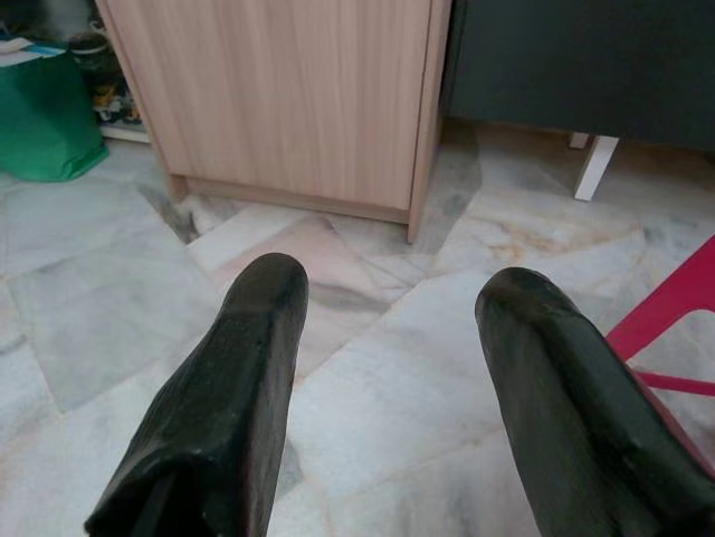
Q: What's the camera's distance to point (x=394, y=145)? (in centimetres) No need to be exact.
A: Maybe 80 cm.
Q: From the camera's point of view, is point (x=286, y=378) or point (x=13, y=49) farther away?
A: Farther: point (x=13, y=49)
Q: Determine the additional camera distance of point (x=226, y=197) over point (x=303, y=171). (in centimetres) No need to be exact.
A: 17 cm, approximately.
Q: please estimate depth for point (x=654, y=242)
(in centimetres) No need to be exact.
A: It's about 98 cm away.
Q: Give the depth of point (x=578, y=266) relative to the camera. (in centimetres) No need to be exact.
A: 93 cm from the camera.
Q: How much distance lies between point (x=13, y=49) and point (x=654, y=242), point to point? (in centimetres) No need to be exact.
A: 150 cm or so.
